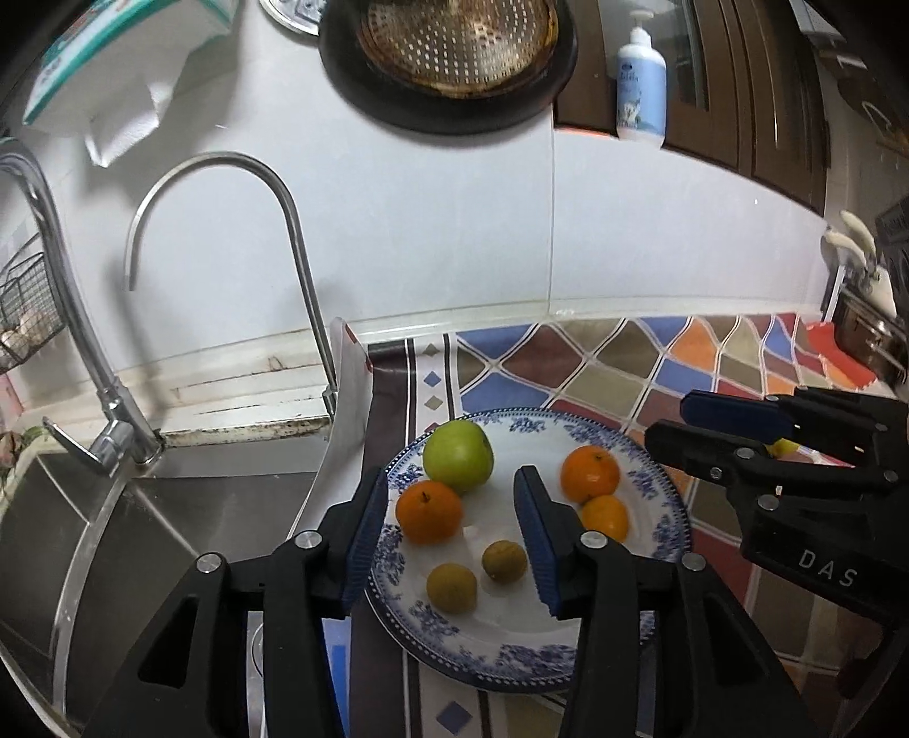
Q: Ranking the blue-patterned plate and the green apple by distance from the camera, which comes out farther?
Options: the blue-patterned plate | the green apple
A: the green apple
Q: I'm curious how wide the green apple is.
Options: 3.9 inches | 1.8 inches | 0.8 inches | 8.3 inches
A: 1.8 inches
